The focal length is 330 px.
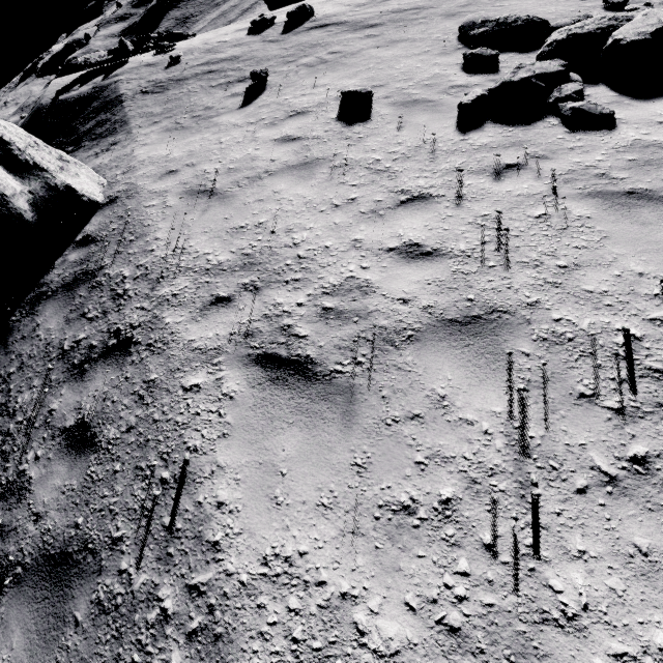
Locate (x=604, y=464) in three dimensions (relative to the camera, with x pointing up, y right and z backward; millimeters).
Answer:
(-933, 1912, -2322)

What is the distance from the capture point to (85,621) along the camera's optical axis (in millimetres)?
2525

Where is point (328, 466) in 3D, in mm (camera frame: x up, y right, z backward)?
(-1058, -20, -2594)

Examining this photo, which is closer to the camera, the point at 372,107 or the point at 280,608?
the point at 280,608

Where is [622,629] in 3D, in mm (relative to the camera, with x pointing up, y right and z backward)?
(-1667, 1626, -1855)

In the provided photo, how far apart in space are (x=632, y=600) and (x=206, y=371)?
351 cm

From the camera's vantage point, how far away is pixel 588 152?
14.3ft

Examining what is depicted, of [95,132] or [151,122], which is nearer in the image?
[151,122]

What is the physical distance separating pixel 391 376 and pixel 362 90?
20.0ft

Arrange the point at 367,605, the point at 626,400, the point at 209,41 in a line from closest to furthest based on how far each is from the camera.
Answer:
the point at 367,605, the point at 626,400, the point at 209,41

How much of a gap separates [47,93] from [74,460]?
69.8 ft

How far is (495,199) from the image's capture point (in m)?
4.14

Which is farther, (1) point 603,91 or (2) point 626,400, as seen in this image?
(1) point 603,91

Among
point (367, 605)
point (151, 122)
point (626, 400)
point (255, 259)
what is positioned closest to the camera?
point (367, 605)

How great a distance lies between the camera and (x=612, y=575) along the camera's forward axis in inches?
78.3

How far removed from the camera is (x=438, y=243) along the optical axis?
384 cm

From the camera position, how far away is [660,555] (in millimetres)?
2008

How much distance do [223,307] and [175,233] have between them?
2.02 meters

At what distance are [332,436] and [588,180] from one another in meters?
4.34

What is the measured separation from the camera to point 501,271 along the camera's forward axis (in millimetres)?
3414

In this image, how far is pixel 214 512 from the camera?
253cm

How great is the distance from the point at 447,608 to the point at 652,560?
1269mm

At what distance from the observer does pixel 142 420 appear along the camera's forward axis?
3252 mm
